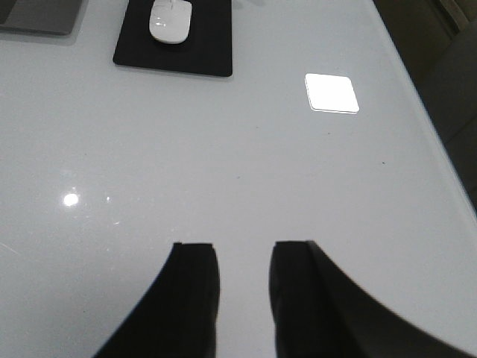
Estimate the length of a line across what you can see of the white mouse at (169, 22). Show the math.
Real size ≈ 5.7 cm
Endpoints: (150, 22), (189, 22)
Size in the image = 189 − 150 = 39 px
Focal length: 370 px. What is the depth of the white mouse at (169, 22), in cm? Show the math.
Distance = focal length × real size ÷ size in the image = 370 × 5.7 ÷ 39 = 54.1 cm
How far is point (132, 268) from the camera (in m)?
0.34
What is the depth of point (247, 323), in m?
0.33
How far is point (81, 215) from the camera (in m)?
0.37
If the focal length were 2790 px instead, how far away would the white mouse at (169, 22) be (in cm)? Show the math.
Distance = focal length × real size ÷ size in the image = 2790 × 5.7 ÷ 39 = 407.8 cm
